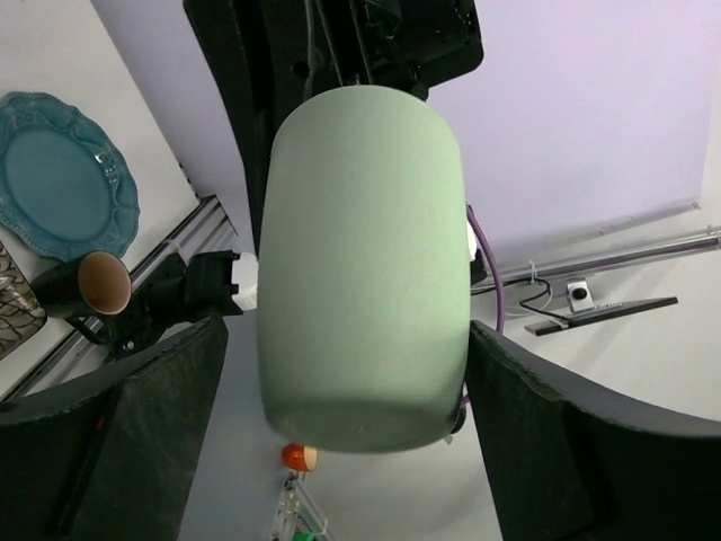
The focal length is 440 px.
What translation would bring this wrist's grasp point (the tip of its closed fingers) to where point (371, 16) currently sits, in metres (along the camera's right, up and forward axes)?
(0.012, 0.141, 0.061)

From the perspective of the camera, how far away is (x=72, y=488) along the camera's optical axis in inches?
2.83

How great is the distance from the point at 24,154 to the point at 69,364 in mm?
234

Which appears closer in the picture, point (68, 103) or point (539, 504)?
point (539, 504)

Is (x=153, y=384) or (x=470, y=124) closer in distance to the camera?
(x=153, y=384)

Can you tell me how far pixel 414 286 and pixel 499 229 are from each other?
2.513 ft

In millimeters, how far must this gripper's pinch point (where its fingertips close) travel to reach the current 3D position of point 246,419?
700

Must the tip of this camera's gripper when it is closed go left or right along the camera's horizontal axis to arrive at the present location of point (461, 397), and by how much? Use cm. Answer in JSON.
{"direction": "right", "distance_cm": 3.5}

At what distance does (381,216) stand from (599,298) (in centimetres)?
94.4

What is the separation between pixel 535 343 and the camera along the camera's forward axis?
1.066 m

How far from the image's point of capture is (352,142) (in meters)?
0.136

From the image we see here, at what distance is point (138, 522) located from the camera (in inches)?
3.67

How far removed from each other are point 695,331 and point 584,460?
1.190 meters

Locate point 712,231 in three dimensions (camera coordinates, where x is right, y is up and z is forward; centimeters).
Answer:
(62.0, 7.3, 76.5)

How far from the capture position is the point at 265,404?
11.9cm

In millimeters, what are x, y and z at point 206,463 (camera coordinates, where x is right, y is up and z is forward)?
(-227, -284, 655)

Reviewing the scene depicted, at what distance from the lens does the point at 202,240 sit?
769 millimetres

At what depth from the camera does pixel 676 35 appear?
2.075 ft

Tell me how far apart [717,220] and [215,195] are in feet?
2.989

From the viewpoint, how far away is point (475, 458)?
1.326 meters

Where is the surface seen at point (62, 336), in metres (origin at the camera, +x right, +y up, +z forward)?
(-0.328, -0.070, 0.482)

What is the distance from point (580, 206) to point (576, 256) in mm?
93

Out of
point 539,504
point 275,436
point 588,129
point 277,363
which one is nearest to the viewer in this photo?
point 539,504

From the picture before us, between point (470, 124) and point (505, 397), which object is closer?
point (505, 397)

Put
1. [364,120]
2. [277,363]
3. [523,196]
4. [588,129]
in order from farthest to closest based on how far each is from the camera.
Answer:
[523,196]
[588,129]
[364,120]
[277,363]

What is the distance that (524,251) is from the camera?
0.859 meters

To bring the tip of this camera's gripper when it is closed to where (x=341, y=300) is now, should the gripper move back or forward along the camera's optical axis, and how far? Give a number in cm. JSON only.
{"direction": "back", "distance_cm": 3.7}
